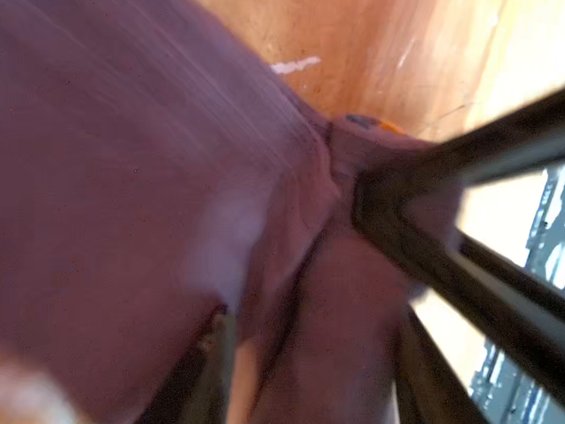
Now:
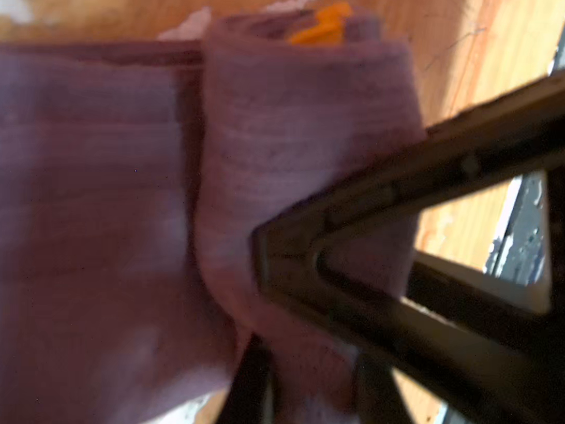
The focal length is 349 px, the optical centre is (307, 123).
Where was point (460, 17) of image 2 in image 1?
[450, 90]
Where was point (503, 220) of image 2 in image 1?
hidden
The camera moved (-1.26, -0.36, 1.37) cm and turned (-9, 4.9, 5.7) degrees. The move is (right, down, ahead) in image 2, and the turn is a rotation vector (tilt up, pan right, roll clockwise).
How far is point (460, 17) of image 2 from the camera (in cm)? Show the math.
Same point in image 1: (450, 90)
Lens distortion: small, but non-square pixels can throw off triangulation
Estimated depth ≈ 12.7 cm
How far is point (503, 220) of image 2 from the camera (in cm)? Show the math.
Same point in image 1: hidden, so can't triangulate
Estimated depth ≈ 19.0 cm
